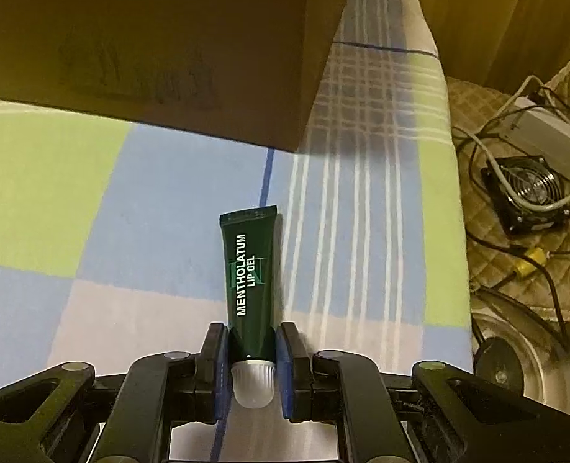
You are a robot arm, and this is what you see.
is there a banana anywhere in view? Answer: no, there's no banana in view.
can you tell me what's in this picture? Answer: a dark green mentholatum lip gel tube with a white cap lies on a patterned cloth in front of black gripper fingers, with a brown box behind it and a black fan and cables off to the right.
Is the separation between the small fan near column 530, row 187 and the camera under 440 millimeters? (Y/N) Answer: N
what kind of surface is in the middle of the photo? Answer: a checked and striped cloth
